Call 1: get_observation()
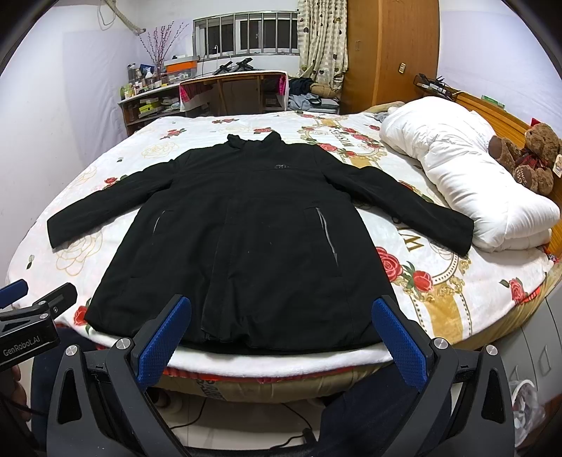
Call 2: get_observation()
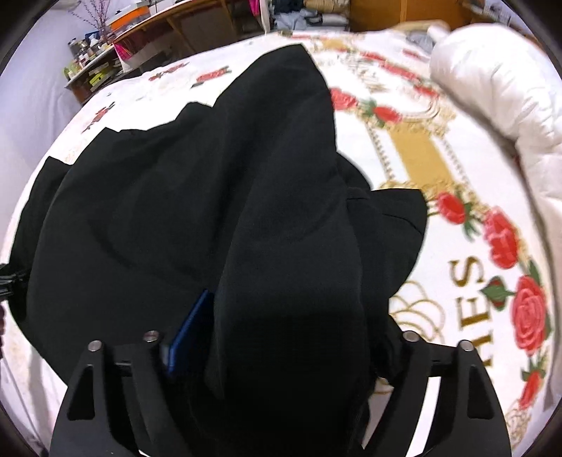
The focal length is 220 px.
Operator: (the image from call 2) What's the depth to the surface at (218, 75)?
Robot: 42.7 cm.
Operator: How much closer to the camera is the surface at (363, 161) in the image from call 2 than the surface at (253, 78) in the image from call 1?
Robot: 110.5 cm.
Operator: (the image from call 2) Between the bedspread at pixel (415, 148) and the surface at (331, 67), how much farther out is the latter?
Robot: 14.1 cm.
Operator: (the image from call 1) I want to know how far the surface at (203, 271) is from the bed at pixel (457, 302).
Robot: 46.7 cm.
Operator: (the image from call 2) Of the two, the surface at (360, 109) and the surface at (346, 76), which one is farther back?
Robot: The surface at (346, 76).
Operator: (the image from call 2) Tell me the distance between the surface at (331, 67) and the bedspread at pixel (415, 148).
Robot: 31.7 cm.
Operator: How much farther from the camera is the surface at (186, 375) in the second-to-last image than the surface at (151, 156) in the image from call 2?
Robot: 4.0 cm.
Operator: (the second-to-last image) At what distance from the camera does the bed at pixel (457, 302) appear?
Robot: 29.7 cm.
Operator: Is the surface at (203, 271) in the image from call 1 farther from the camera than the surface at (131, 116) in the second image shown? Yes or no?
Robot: No.
